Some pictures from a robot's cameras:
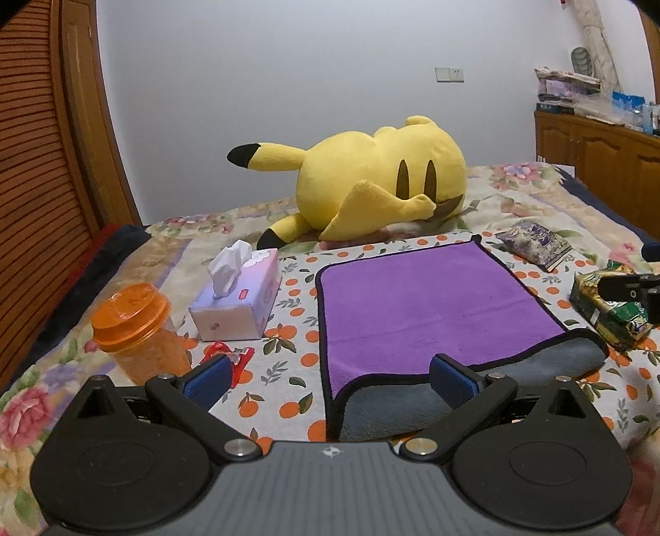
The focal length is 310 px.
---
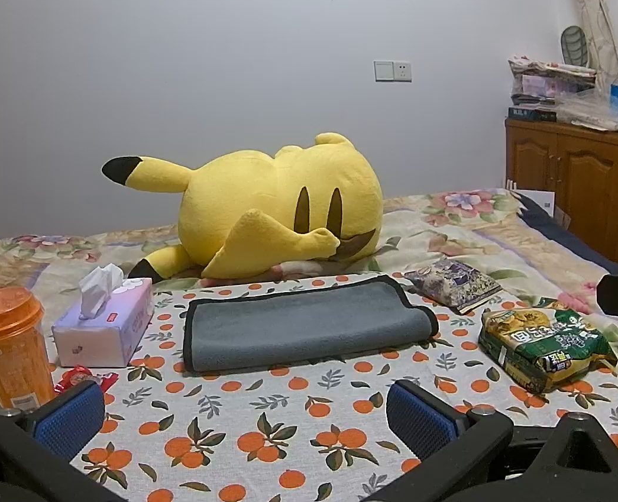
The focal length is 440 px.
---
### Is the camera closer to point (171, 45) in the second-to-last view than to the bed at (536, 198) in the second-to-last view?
Nope.

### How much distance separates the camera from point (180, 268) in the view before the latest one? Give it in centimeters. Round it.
It's roughly 64cm from the lens.

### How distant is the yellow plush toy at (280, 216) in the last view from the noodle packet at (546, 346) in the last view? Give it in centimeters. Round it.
Approximately 51cm.

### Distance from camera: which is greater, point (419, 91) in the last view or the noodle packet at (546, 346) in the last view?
I'd go with point (419, 91) in the last view.

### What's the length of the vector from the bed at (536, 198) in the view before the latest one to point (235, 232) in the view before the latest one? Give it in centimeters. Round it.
Roughly 89cm in a straight line.

